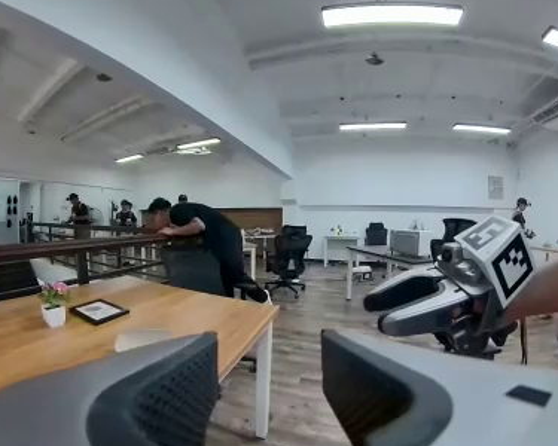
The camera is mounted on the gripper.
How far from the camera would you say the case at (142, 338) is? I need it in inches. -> 20.1 inches
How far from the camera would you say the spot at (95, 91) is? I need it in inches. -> 121.1 inches
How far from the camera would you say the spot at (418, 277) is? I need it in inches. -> 10.2 inches
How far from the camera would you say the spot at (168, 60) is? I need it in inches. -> 59.6 inches
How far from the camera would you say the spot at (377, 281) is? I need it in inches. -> 148.5 inches
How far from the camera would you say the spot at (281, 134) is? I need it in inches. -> 173.0 inches
